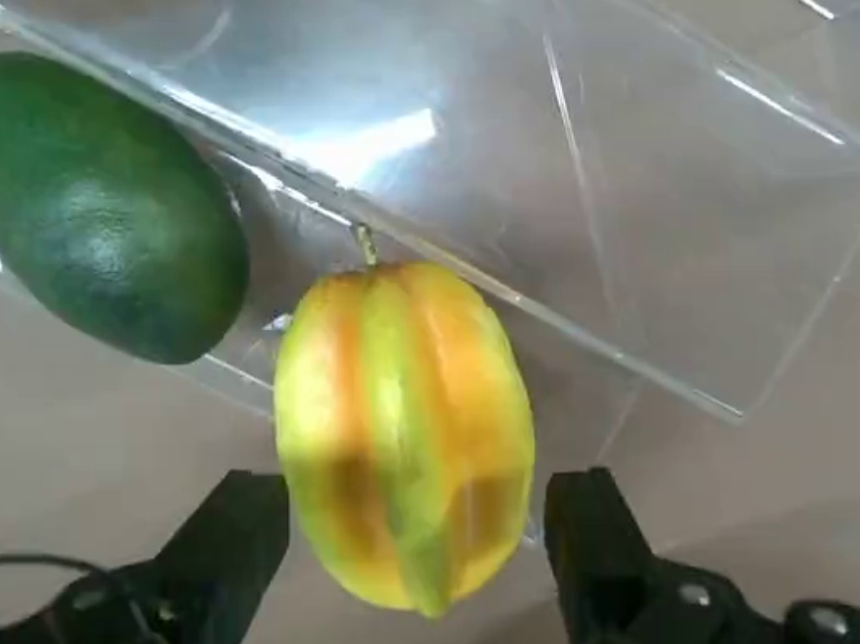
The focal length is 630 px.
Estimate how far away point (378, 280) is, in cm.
17.3
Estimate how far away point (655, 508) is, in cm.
26.6
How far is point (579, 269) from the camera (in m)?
0.248
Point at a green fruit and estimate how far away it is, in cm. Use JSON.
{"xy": [97, 211], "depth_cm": 15.0}
